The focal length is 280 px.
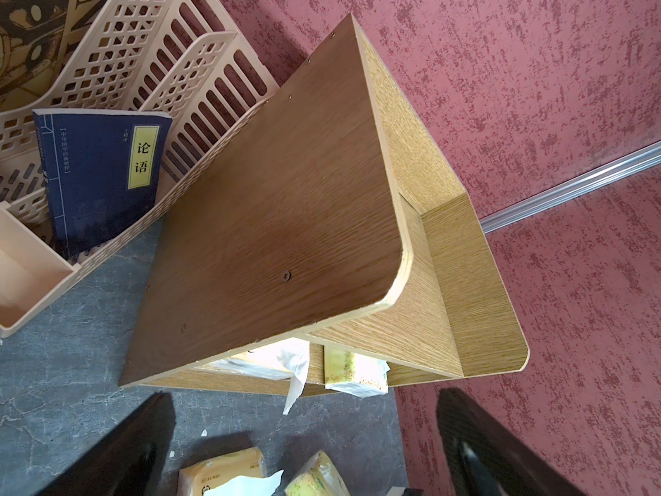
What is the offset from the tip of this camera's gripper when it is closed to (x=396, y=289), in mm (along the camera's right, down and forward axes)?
(40, -31, 43)

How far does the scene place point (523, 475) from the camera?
0.07 m

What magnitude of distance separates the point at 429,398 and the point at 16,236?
945 millimetres

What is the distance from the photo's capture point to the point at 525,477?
0.211 feet

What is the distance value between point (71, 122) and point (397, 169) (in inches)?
15.20

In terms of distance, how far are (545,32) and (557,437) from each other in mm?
758

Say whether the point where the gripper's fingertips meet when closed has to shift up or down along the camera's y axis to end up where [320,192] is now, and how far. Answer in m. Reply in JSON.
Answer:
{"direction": "up", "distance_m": 0.086}

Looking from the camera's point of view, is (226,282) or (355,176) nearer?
(355,176)

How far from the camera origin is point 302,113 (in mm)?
253

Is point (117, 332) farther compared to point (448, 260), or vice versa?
point (448, 260)

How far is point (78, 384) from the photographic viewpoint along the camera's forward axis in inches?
12.05

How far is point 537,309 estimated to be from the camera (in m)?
0.77

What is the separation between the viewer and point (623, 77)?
0.56 meters

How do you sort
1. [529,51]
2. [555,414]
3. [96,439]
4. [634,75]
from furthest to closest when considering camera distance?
[555,414] → [634,75] → [529,51] → [96,439]

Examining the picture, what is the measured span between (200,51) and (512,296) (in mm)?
885

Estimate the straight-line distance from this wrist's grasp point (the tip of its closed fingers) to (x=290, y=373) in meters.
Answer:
0.21

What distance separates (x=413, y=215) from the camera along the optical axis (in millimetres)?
478

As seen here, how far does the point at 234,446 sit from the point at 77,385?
0.773ft

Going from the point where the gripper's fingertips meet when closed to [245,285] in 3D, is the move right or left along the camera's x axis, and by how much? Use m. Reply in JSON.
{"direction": "left", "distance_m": 0.060}

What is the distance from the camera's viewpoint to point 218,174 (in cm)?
34.8

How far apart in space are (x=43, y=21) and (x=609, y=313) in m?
1.07

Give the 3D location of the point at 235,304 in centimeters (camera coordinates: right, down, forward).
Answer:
(-7.7, 4.2, 21.9)

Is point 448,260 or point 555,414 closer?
point 448,260

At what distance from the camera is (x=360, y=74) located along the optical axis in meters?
0.21

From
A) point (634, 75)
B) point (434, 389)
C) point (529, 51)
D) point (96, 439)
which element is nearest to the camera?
point (96, 439)

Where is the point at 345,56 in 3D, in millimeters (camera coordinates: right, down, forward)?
(12, -153, 237)

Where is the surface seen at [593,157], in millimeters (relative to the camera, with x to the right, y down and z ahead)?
(629, -205, 725)
